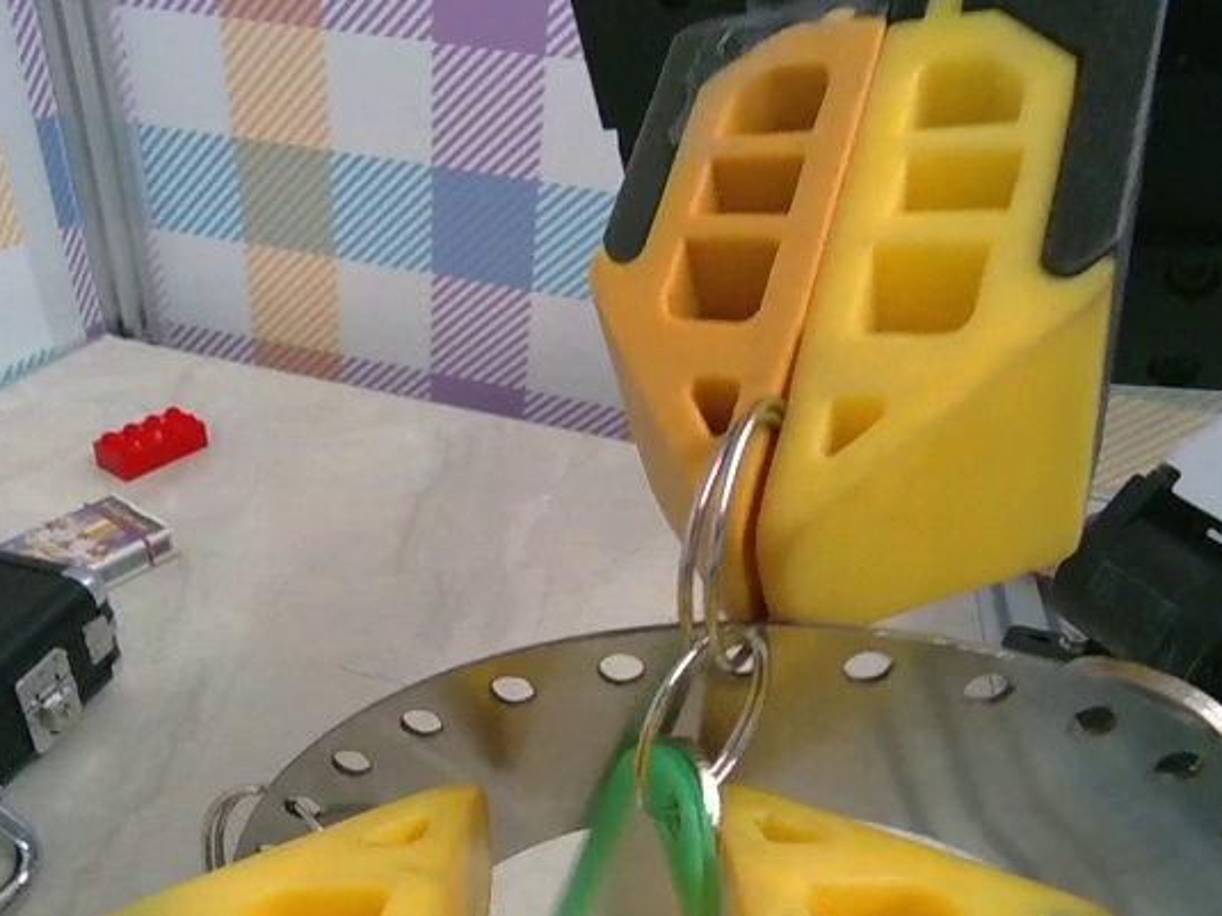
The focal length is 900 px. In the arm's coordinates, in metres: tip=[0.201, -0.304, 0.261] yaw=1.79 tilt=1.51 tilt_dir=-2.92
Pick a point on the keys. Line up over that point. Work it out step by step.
Keys: at (686, 894)
Spot straight below the gripper: (593, 835)
Offset right in the image ~ 0.008 m
Offset up in the image ~ -0.008 m
Image right, in the arm's axes = (cos(yaw), sin(yaw)) = (cos(1.79), sin(1.79)) = (-0.217, 0.976)
Image up, in the arm's axes = (-sin(yaw), cos(yaw)) = (-0.976, -0.217)
Move = offset right * image right + offset up * image up = 0.008 * (-0.217, 0.976) + (-0.008) * (-0.976, -0.217) = (0.006, 0.010) m
Goal = tip + move = (0.201, -0.304) + (0.006, 0.010) = (0.207, -0.294) m
Length of the move = sqrt(0.006**2 + 0.010**2) = 0.012 m
Lined up to begin with (within 0.02 m)? 0.012 < 0.02, so yes
